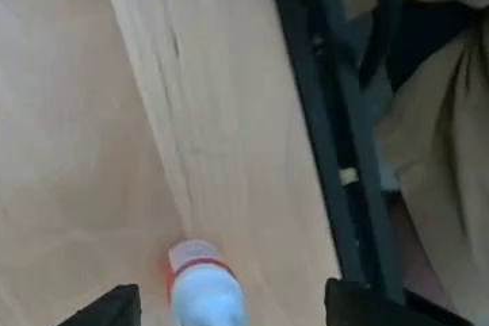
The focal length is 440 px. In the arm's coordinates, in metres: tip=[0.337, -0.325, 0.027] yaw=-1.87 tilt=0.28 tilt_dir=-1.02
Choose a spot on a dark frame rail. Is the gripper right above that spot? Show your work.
Dark frame rail: pixel (328, 171)
Where the gripper would land: (229, 292)
Gap right in the image ≈ 0.037 m
Gap up in the image ≈ 0.028 m
Image right, in the arm's axes = (cos(yaw), sin(yaw)) = (cos(-1.87), sin(-1.87)) = (-0.295, -0.956)
Image up, in the arm's axes = (-sin(yaw), cos(yaw)) = (0.956, -0.295)
Move = gap right × image right + gap up × image up = 0.037 × (-0.295, -0.956) + 0.028 × (0.956, -0.295) = (0.016, -0.044) m
Target = tip + move = (0.337, -0.325) + (0.016, -0.044) = (0.353, -0.369) m
Length of the move = √(0.016² + (-0.044)²) = 0.047 m
Lined up (within 0.02 m)? 0.047 ≥ 0.02, so no
